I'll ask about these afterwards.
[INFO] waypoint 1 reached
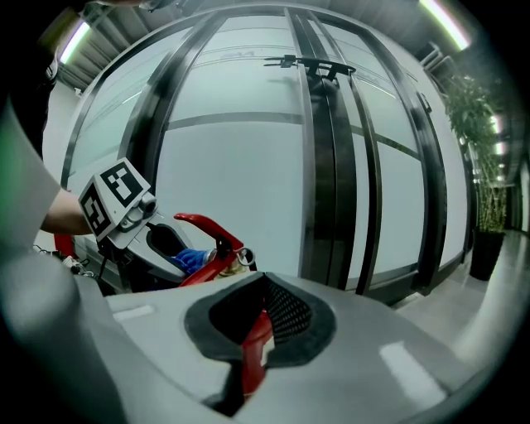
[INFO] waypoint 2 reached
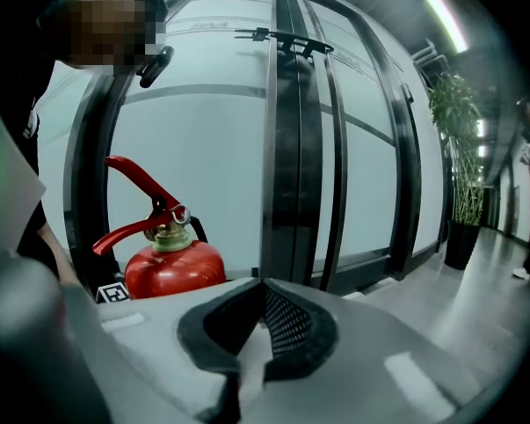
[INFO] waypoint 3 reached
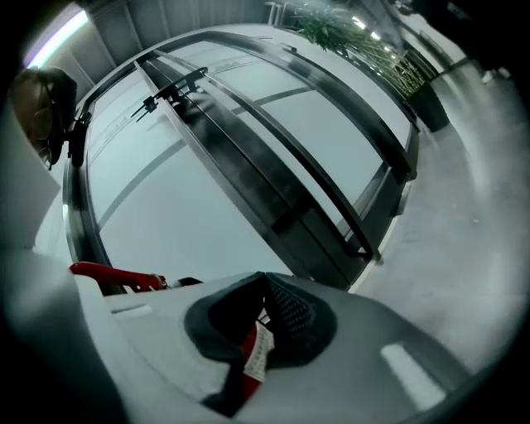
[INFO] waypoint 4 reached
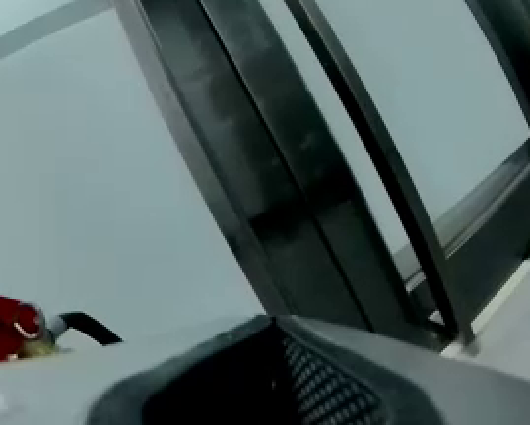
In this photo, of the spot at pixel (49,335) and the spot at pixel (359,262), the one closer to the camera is the spot at pixel (49,335).
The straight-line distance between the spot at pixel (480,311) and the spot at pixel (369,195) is 36 centimeters.
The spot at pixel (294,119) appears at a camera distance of 46 centimeters.
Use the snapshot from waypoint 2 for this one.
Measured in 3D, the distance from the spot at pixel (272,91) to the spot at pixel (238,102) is 13 centimeters.
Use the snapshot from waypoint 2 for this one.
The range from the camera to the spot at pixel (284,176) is 43 centimeters.
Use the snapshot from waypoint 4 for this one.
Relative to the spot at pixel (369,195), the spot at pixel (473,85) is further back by 8 centimeters.
